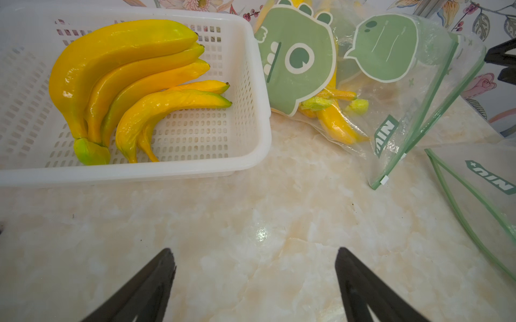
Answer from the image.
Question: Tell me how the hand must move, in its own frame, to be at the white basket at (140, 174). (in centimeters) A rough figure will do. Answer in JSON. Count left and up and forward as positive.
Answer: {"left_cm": 10, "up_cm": 0, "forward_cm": 8}

